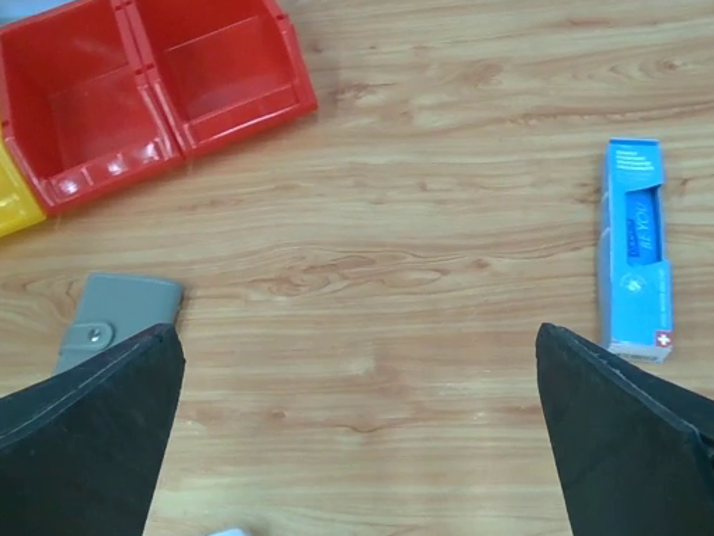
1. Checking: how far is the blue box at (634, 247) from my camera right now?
~407 mm
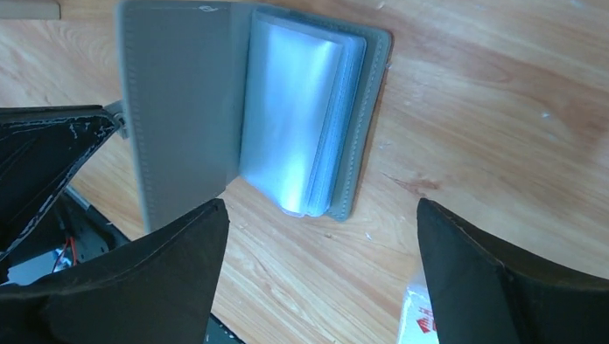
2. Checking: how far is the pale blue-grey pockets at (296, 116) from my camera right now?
~188 mm
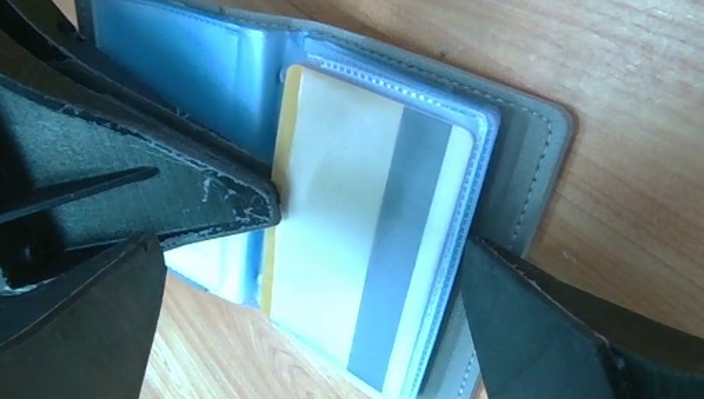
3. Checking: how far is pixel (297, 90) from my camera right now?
~156 mm
